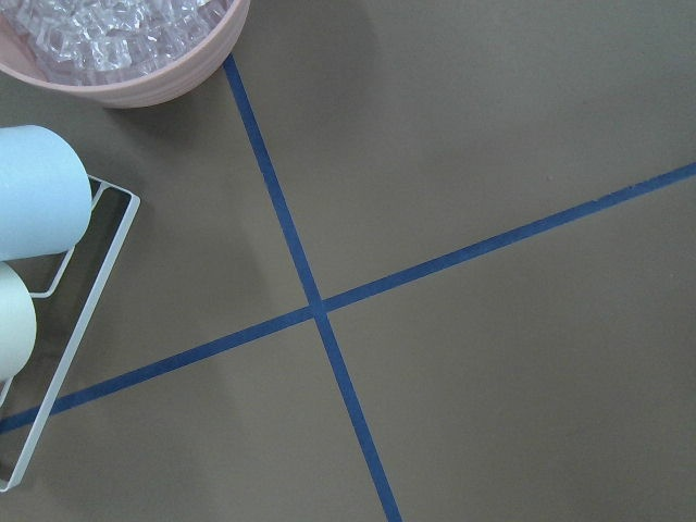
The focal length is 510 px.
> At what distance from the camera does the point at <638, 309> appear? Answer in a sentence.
Looking through the camera, the point at <638, 309> is about 0.393 m away.
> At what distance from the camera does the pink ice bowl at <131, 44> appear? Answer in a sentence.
Looking through the camera, the pink ice bowl at <131, 44> is about 0.337 m away.
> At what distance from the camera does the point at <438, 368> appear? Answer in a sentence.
Looking through the camera, the point at <438, 368> is about 0.384 m away.
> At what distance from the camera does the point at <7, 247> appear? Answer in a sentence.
Looking through the camera, the point at <7, 247> is about 0.267 m away.
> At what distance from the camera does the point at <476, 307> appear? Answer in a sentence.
Looking through the camera, the point at <476, 307> is about 0.390 m away.
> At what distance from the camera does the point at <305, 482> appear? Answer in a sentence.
Looking through the camera, the point at <305, 482> is about 0.373 m away.
